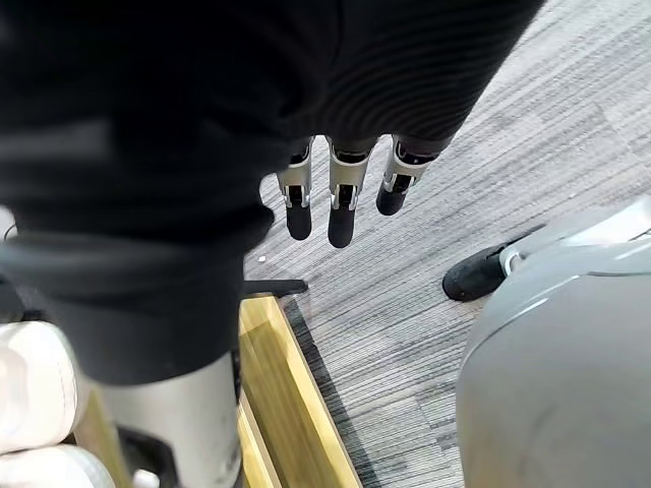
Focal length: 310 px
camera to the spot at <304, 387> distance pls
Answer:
52.8 centimetres
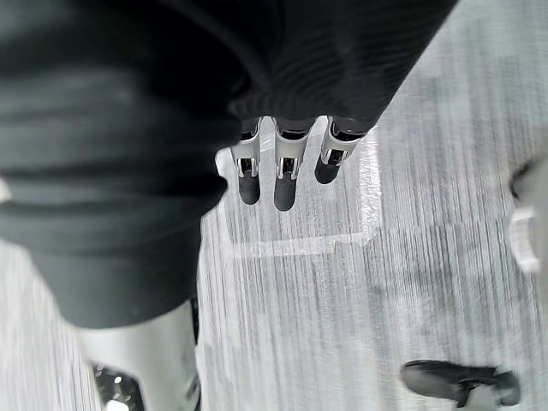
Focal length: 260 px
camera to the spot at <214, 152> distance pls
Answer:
5.7 centimetres
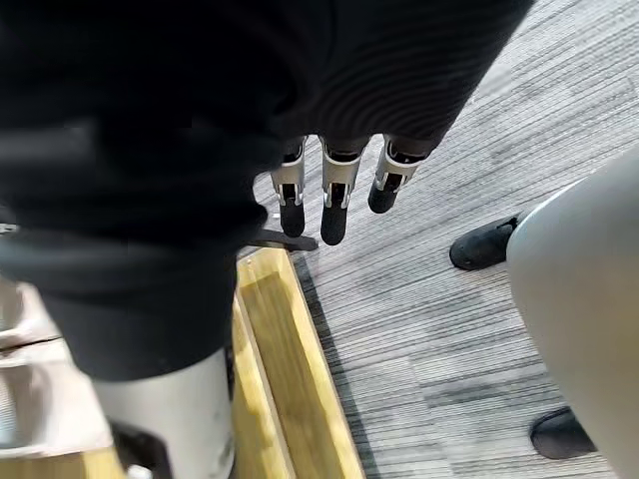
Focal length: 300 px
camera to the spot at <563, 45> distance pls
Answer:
44.8 centimetres
